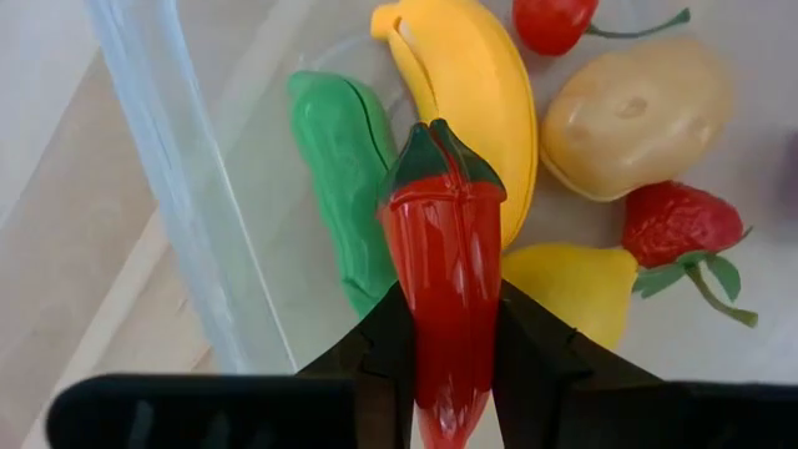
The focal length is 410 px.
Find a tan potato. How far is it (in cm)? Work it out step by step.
Position in the image: (630, 119)
Opposite edges: (611, 52), (658, 181)
Span in pixels = sqrt((658 - 611)**2 + (181 - 52)**2) = 137 px
Real span ~ 4.1 cm
Distance = focal length * real span / span in pixels = 410 * 4.1 / 137 = 12.3 cm
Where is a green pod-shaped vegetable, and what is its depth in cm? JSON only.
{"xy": [343, 175], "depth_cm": 12.5}
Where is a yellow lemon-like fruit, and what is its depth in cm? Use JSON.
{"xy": [580, 287], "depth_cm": 11.9}
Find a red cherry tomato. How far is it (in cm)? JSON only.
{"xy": [556, 19], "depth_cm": 12.1}
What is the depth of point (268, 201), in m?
0.151
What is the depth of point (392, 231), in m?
0.093
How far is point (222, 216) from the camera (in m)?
0.152
